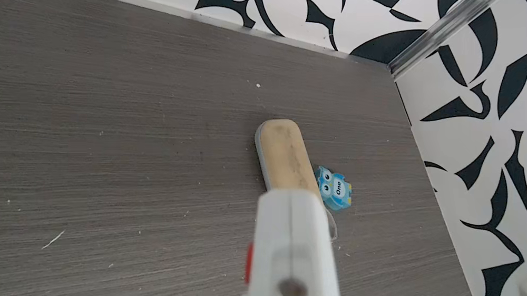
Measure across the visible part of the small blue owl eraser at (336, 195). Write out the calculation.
Actual size ~ 5.8 cm
Endpoints: (332, 172), (339, 209)
Size in the image = sqrt((339 - 332)**2 + (209 - 172)**2) = 38 px
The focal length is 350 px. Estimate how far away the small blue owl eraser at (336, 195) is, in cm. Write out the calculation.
Distance from the camera = focal length * actual size / size in the image = 350 * 5.8 / 38 = 53.4 cm
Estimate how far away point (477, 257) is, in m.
0.731
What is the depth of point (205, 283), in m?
0.425
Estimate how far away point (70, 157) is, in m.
0.406
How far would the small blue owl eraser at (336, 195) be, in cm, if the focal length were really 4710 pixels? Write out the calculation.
Distance from the camera = focal length * actual size / size in the image = 4710 * 5.8 / 38 = 718.9 cm
